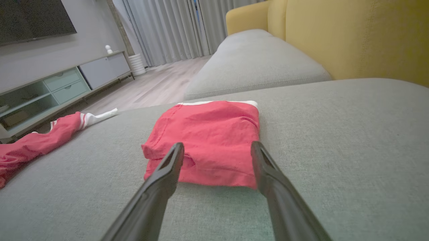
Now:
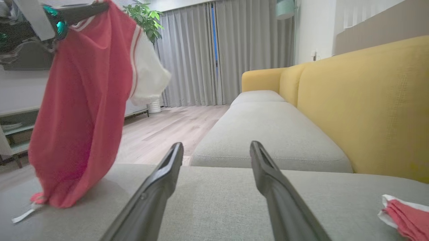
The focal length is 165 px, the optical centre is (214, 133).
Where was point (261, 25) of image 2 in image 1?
out of view
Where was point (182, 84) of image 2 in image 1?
[162, 38]
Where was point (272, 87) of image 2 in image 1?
[260, 25]
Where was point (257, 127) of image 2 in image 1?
[243, 60]
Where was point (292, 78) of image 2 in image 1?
[279, 9]
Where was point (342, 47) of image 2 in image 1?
out of view
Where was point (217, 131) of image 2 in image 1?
[204, 72]
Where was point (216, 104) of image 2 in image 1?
[202, 55]
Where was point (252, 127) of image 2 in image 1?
[238, 61]
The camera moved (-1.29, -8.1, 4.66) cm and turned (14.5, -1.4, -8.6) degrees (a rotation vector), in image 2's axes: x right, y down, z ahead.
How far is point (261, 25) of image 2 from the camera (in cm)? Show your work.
Same point in image 1: out of view, so can't triangulate
Estimated depth: about 314.7 cm
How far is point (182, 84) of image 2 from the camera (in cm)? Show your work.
Same point in image 1: (162, 38)
Lens distortion: small
With the camera's turn undone = (162, 38) rotated by (-14.5, 1.4, 8.6) degrees = (182, 82)
Parallax in y = 82 - 84 = -2 px, too small to triangulate
Estimated depth: about 390.1 cm
